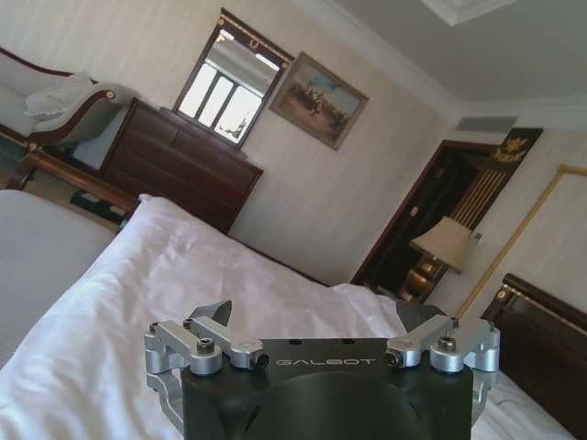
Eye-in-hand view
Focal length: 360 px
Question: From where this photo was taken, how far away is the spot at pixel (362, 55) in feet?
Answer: ~11.4ft

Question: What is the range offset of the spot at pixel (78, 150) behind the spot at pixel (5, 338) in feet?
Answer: ~7.9ft

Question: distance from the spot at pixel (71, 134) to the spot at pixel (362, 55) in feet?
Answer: ~8.6ft

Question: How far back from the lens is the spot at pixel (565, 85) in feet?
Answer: ~8.3ft

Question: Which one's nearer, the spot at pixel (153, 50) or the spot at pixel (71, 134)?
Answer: the spot at pixel (71, 134)

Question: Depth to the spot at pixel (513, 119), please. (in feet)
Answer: ~10.0ft

